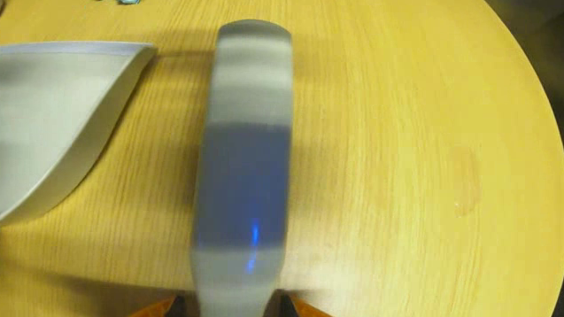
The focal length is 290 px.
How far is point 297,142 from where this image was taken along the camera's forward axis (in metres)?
0.16

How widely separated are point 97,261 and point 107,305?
0.099ft

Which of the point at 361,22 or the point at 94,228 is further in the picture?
the point at 361,22

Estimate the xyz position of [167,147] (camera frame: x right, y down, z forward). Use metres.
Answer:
(-0.064, -0.008, 0.151)

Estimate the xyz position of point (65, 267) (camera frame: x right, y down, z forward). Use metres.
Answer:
(-0.125, 0.071, 0.118)

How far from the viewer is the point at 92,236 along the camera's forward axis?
0.13 metres

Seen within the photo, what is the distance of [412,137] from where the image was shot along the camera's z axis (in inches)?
6.98

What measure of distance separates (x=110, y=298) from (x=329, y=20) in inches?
10.40

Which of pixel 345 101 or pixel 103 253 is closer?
pixel 103 253

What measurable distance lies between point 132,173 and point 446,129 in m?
0.21

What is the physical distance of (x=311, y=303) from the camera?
13.8 centimetres

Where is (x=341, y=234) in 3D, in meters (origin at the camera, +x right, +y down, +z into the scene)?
(0.034, 0.047, 0.151)

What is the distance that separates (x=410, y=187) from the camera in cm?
16.7

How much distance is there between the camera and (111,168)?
14.1 centimetres

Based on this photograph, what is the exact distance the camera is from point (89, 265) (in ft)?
0.40

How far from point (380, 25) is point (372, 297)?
230mm

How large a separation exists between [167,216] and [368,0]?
10.38 inches

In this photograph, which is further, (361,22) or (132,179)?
(361,22)

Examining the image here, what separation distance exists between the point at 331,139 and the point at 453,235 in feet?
0.37

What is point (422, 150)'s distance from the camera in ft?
0.58

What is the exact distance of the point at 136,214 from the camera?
13.6cm
